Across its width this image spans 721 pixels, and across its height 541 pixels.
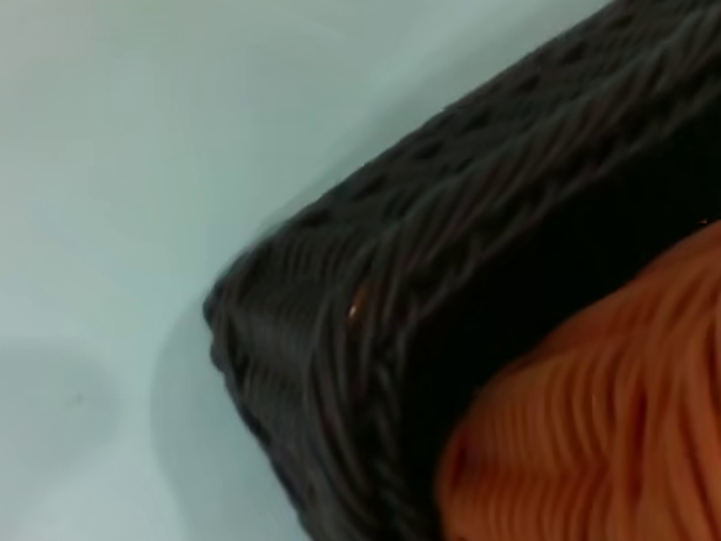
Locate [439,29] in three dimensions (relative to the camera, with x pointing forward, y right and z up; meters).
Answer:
(0.309, 0.023, 0.068)

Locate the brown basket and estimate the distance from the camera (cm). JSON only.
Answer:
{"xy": [382, 363], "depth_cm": 20.0}

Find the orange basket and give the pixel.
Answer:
(704, 488)

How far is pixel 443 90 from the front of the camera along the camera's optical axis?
0.314 m

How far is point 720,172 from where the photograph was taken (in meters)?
0.372

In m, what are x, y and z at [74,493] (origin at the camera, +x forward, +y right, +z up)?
(0.264, -0.070, -0.055)

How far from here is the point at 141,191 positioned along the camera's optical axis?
0.864 feet

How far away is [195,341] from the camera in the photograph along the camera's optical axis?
10.94 inches

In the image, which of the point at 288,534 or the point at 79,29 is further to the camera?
the point at 288,534

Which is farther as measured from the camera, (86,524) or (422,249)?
(86,524)

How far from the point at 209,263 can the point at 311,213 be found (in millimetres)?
29

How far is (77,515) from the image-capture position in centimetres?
26.5

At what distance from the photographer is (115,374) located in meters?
0.266

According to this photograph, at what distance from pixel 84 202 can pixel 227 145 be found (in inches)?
1.57

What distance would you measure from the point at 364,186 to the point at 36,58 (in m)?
0.084

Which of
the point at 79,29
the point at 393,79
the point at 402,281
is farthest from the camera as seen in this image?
the point at 393,79

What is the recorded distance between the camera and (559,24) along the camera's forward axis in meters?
0.337

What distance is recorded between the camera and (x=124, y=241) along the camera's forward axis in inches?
10.33

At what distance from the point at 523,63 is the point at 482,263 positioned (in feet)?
0.416
